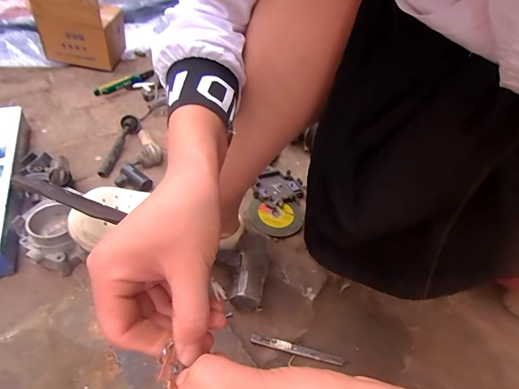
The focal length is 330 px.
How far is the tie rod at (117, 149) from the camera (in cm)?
67.5
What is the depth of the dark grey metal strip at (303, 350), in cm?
43.3
